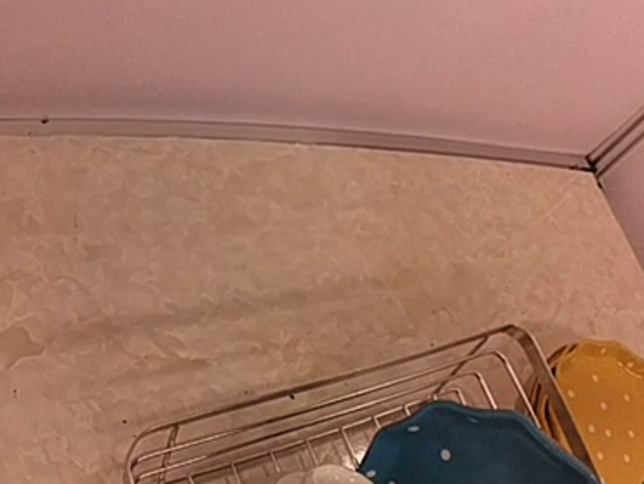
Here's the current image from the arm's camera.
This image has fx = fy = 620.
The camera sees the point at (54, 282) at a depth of 420mm.
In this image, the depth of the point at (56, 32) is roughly 443mm.
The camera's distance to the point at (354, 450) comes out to 450mm.
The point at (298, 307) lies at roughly 500mm from the camera.
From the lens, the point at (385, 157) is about 655mm away.
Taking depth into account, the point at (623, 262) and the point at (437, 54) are 394mm apart.
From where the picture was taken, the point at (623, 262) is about 765mm away.
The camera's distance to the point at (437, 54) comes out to 608mm.
